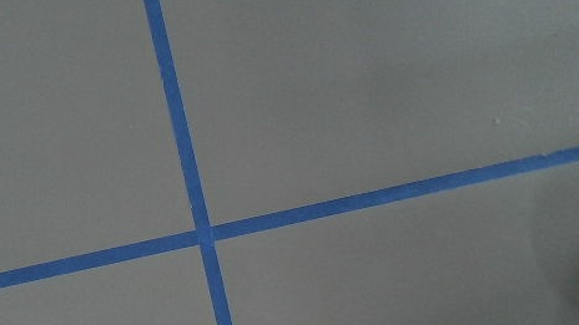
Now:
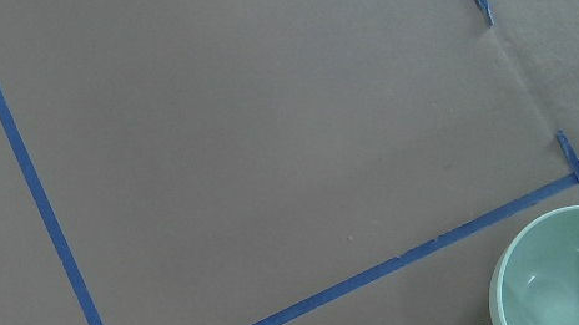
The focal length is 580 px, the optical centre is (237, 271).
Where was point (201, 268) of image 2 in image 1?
[319, 115]
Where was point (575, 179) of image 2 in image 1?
out of view
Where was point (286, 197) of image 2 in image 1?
[436, 54]
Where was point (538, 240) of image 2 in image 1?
out of view
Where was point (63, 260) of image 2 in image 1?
[161, 68]
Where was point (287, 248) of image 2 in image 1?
[423, 115]
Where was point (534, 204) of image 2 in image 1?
out of view
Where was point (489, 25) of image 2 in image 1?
out of view
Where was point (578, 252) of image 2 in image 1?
out of view
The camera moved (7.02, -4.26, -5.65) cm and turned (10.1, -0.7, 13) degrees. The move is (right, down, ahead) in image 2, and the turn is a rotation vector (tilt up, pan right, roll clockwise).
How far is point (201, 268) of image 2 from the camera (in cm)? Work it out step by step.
Same point in image 1: (319, 115)
Lens distortion: small
Without the rotation = (319, 115) rotated by (-10.1, 0.7, -13) degrees = (299, 205)
Shift in x = 299 − 201 = 98 px
Pixels from centre = 299 − 237 = 62 px
Depth = (focal length × move right − pixels from centre × move ahead) / shift = (580 × 7.02 − 62 × (-5.65)) / 98 = (4071.6 − (-350.3)) / 98 = 4421.9 / 98 = 45.1 cm
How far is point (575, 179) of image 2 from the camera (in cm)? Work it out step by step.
Same point in image 1: out of view, so can't triangulate
Estimated depth ≈ 46.7 cm
